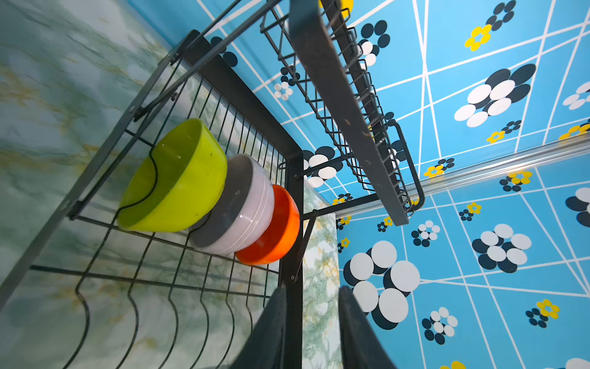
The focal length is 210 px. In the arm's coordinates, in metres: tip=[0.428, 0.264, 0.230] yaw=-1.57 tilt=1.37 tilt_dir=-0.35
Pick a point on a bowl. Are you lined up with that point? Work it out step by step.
Bowl: at (191, 176)
Spot straight below the gripper: (96, 328)
Offset right in the picture ≈ -0.030 m, after correcting for the viewing angle (in raw pixels, the point is right of the landing spot)
Offset up in the picture ≈ 0.090 m
Picture right, in the arm's axes = (cos(yaw), sin(yaw)) = (cos(-1.57), sin(-1.57)) = (0.001, -1.000)
Picture up, in the arm's axes = (-sin(yaw), cos(yaw)) = (1.000, 0.001)
Move = offset right · picture right + offset up · picture up = -0.030 · (0.001, -1.000) + 0.090 · (1.000, 0.001) = (0.090, 0.030) m
Target = tip + move = (0.428, 0.264) + (0.090, 0.030) = (0.518, 0.294) m
Distance to move = √(0.090² + 0.030²) = 0.095 m
Lined up (within 0.02 m)? 0.095 ≥ 0.02, so no
